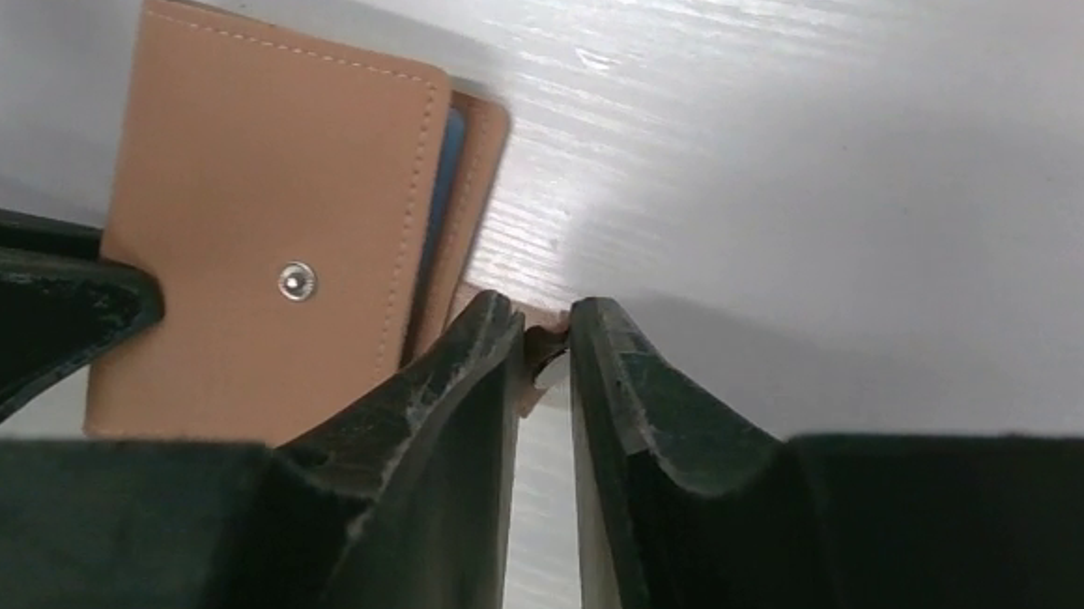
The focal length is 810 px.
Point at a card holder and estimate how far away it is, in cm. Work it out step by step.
Location: (275, 172)
Edge pixels: (109, 211), (463, 272)
Apparent size = √((463 - 109)² + (272 - 211)²) = 359 px
True size ≈ 8.1 cm
Distance = focal length × true size / apparent size = 810 × 8.1 / 359 = 18.3 cm
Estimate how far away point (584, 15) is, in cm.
16.7
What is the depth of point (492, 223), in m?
0.179
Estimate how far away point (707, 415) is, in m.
0.088
